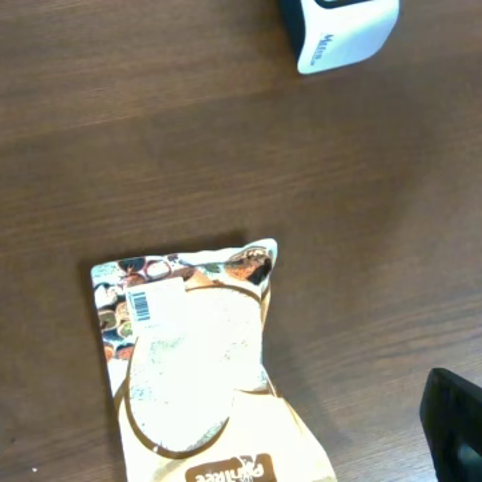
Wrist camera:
(1) If the gripper must move toward the white scanner, should it shift left or right in this view?
Solution: Right
(2) For the quickest grab of the white scanner, should the gripper parked at the left or right edge of the picture be used?
Solution: Right
